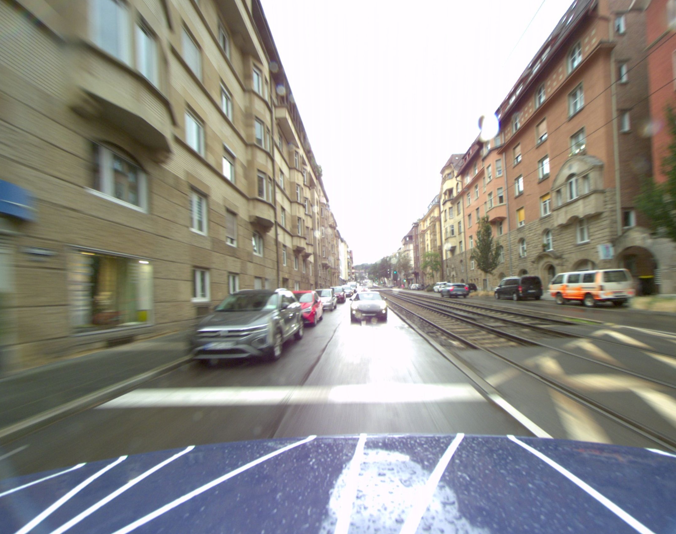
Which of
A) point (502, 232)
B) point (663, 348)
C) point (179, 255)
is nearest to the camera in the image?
point (663, 348)

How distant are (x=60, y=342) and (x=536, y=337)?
12.0m

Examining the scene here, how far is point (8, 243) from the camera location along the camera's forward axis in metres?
5.84

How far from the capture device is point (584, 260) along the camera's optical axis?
20.4 meters

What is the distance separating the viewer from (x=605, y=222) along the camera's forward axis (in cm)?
1803

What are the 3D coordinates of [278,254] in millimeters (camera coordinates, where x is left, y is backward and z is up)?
(4395, -22619, 866)

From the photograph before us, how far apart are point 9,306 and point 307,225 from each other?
2707 cm

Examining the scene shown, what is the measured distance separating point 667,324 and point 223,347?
1296 cm

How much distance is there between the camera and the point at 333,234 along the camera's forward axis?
63.9 meters

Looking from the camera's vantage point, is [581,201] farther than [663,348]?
Yes

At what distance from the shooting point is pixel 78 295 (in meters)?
7.57

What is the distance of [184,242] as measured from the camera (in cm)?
1136

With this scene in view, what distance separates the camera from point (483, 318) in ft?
41.4

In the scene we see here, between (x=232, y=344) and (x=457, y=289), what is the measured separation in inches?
1012

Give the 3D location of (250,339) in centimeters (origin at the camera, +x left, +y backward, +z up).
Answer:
(167, -570, -143)

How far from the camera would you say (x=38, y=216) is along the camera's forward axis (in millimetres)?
6602

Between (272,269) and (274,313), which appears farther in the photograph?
(272,269)

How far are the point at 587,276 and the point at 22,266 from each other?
2274 cm

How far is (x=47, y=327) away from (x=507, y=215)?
118 feet

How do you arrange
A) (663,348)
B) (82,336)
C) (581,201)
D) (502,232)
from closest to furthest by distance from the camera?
(663,348), (82,336), (581,201), (502,232)

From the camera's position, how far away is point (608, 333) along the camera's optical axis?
709 centimetres

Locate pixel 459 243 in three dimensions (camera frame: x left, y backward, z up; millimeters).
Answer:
(-20945, -47503, 3848)

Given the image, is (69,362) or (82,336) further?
(82,336)
